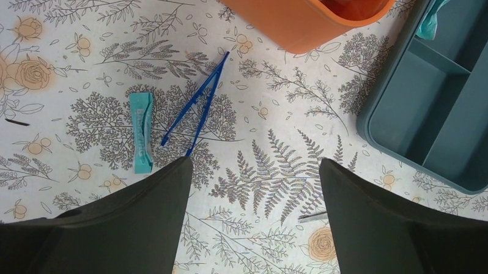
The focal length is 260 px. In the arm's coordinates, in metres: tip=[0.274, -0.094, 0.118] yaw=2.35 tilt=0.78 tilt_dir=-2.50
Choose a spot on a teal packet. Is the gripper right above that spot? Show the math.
Teal packet: at (141, 99)
Going straight down, the gripper lands at: (243, 137)
Gap right in the image ≈ -0.094 m
Gap up in the image ≈ 0.038 m
Image right, in the arm's axes = (cos(yaw), sin(yaw)) = (cos(2.35), sin(2.35)) = (-0.703, 0.711)
Image up, in the arm's axes = (-sin(yaw), cos(yaw)) = (-0.711, -0.703)
Move = gap right · image right + gap up · image up = -0.094 · (-0.703, 0.711) + 0.038 · (-0.711, -0.703) = (0.039, -0.094) m
Goal = tip + move = (0.274, -0.094) + (0.039, -0.094) = (0.313, -0.188) m
Distance to move = √(0.039² + (-0.094)²) = 0.102 m
Lined up (within 0.02 m)? 0.102 ≥ 0.02, so no
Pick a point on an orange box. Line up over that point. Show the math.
Orange box: at (273, 3)
Going straight down, the gripper lands at: (243, 137)
Gap right in the image ≈ 0.014 m
Gap up in the image ≈ 0.098 m
Image right, in the arm's axes = (cos(yaw), sin(yaw)) = (cos(2.35), sin(2.35)) = (-0.703, 0.711)
Image up, in the arm's axes = (-sin(yaw), cos(yaw)) = (-0.711, -0.703)
Move = gap right · image right + gap up · image up = 0.014 · (-0.703, 0.711) + 0.098 · (-0.711, -0.703) = (-0.080, -0.059) m
Goal = tip + move = (0.274, -0.094) + (-0.080, -0.059) = (0.194, -0.153) m
Distance to move = √((-0.080)² + (-0.059)²) = 0.099 m
Lined up to begin with (within 0.02 m)? 0.099 ≥ 0.02, so no
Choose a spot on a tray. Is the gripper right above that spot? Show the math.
Tray: at (438, 117)
Going straight down, the gripper lands at: (243, 137)
Gap right in the image ≈ 0.202 m
Gap up in the image ≈ 0.020 m
Image right, in the arm's axes = (cos(yaw), sin(yaw)) = (cos(2.35), sin(2.35)) = (-0.703, 0.711)
Image up, in the arm's axes = (-sin(yaw), cos(yaw)) = (-0.711, -0.703)
Move = gap right · image right + gap up · image up = 0.202 · (-0.703, 0.711) + 0.020 · (-0.711, -0.703) = (-0.156, 0.130) m
Goal = tip + move = (0.274, -0.094) + (-0.156, 0.130) = (0.118, 0.036) m
Distance to move = √((-0.156)² + 0.130²) = 0.203 m
Lined up (within 0.02 m)? 0.203 ≥ 0.02, so no
